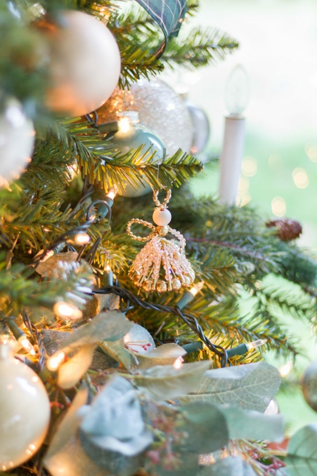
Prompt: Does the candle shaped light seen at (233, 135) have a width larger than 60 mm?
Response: No

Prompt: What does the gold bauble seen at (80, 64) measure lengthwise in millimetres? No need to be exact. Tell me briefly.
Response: It measures roughly 66 mm.

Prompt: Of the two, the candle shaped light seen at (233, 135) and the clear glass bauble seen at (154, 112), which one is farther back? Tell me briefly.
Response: Farther: the candle shaped light

